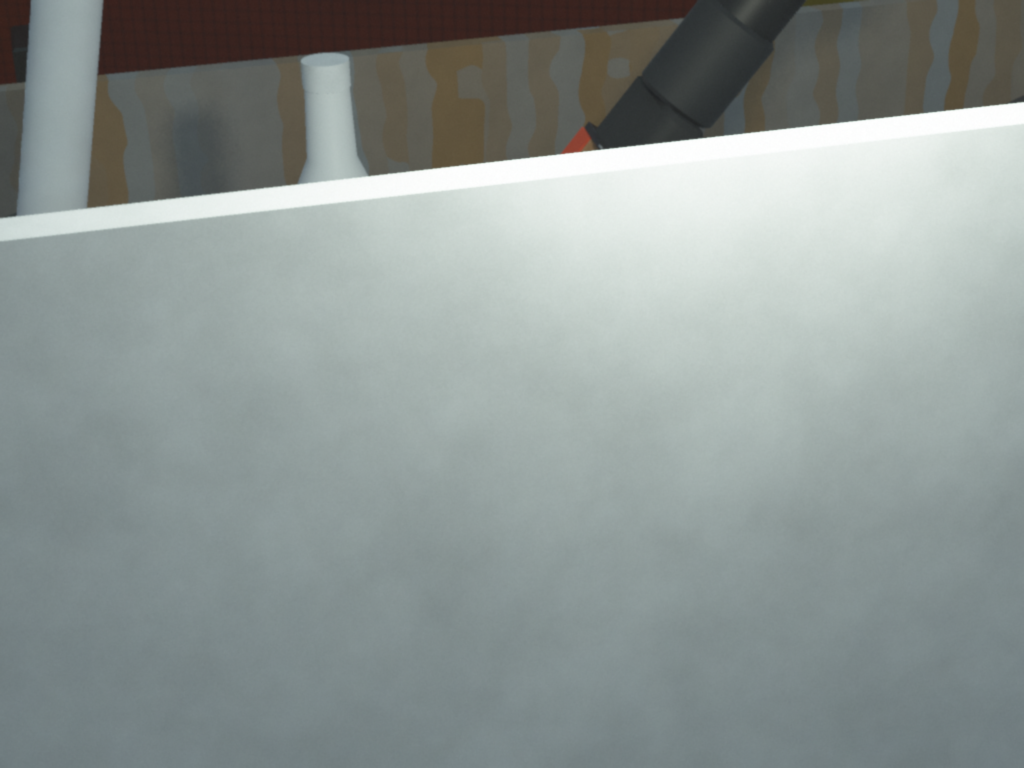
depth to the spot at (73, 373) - 58.1 cm
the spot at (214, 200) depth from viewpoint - 58.4 cm
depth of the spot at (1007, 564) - 71.5 cm
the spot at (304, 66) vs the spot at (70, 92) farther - The spot at (70, 92)
